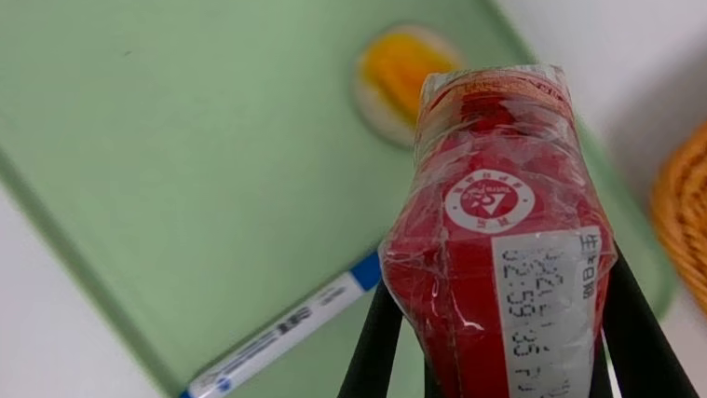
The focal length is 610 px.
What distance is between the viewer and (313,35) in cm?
35.4

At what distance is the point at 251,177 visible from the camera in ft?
1.12

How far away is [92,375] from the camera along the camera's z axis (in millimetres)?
328

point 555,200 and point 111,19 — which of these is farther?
point 111,19

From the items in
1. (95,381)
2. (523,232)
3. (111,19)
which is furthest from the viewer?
(111,19)

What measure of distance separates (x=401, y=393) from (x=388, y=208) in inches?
4.05

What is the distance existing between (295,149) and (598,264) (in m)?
0.28

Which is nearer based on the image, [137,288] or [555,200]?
[555,200]

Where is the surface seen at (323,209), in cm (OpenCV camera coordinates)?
(-1.5, 0.6, 34.0)

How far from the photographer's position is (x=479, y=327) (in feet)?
0.24

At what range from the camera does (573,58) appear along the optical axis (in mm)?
356

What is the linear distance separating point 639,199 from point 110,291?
0.986 feet

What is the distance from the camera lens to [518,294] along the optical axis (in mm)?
71

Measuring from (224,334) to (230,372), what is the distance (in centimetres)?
2.4

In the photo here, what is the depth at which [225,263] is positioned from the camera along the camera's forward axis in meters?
0.34

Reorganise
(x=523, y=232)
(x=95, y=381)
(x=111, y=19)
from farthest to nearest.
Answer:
(x=111, y=19) → (x=95, y=381) → (x=523, y=232)

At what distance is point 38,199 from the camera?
1.113 ft

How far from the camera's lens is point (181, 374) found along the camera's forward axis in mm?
327

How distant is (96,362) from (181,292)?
2.17 inches

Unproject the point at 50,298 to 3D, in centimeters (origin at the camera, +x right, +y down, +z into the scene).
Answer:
(-15.4, 5.2, 33.3)

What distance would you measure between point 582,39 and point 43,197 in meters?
0.31

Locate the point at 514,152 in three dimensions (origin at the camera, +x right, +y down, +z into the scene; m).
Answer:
(0.022, -0.006, 0.082)

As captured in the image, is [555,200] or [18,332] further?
[18,332]
